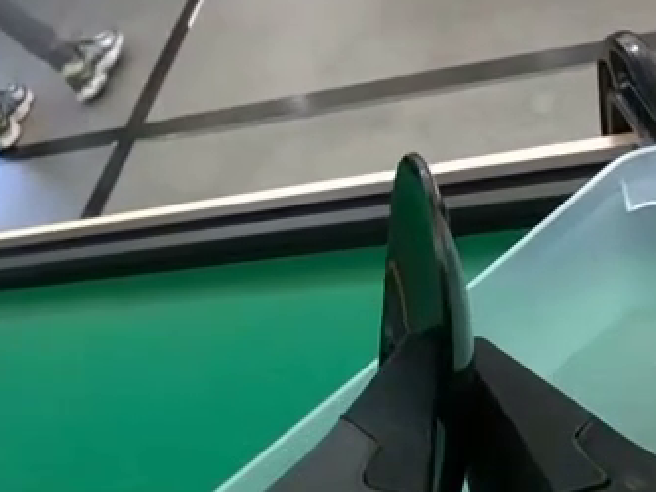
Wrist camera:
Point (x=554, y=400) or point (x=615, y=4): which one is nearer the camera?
point (x=554, y=400)
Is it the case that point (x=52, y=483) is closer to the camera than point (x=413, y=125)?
Yes.
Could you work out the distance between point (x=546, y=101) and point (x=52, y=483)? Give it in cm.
140
